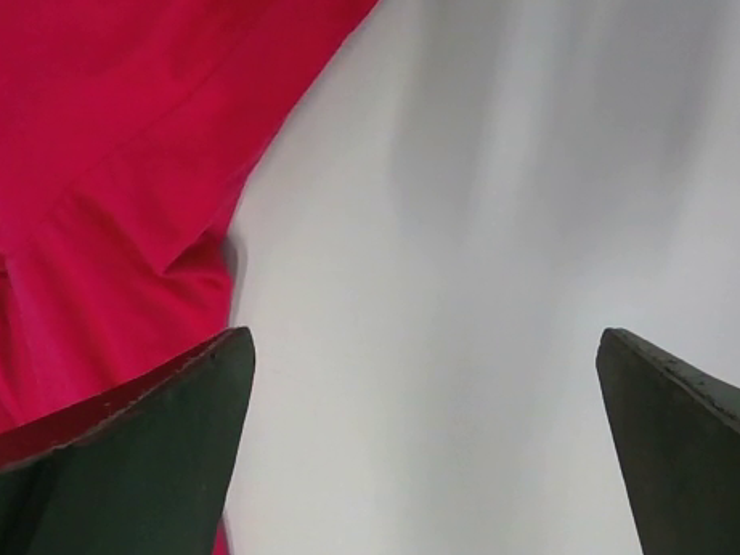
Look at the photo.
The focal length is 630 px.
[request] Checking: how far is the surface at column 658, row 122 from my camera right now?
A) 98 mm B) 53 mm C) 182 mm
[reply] C
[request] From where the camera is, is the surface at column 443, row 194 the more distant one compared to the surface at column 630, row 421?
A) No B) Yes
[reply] B
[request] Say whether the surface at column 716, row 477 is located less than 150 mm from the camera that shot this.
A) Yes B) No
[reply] A
